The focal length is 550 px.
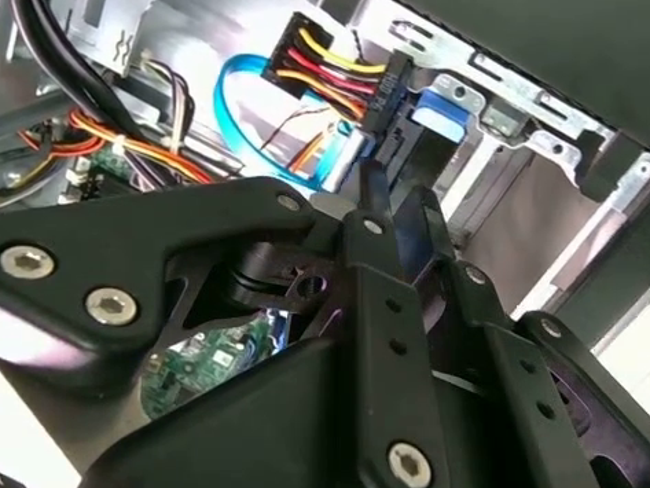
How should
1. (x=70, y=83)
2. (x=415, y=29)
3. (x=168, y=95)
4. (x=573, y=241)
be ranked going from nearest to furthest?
(x=415, y=29)
(x=573, y=241)
(x=70, y=83)
(x=168, y=95)

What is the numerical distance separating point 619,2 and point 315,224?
97 mm

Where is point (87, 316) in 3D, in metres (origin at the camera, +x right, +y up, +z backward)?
(-0.029, -0.009, -0.068)

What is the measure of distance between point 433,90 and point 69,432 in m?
0.137

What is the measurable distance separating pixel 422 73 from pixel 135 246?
11.3 centimetres

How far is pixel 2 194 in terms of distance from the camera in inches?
14.24

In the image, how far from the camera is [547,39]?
0.457 ft

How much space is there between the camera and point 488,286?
12.4 centimetres

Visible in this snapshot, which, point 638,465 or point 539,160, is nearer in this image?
point 638,465

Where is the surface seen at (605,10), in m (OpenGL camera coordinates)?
(0.072, 0.060, -0.134)

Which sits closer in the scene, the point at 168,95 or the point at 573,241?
the point at 573,241

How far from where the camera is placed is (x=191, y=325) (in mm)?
105

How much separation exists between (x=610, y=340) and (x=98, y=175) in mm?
368

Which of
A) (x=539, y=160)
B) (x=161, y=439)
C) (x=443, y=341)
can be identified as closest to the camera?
(x=161, y=439)

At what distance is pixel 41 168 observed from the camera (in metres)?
0.358

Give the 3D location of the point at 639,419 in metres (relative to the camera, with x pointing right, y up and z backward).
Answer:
(0.058, -0.032, -0.097)

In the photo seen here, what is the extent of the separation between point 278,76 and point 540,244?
144 millimetres

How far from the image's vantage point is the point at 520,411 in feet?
0.266

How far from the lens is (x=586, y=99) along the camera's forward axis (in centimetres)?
14.4

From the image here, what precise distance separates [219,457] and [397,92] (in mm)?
126

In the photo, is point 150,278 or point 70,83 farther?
point 70,83

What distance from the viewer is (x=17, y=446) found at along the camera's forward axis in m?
0.073

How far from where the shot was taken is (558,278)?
17.6cm
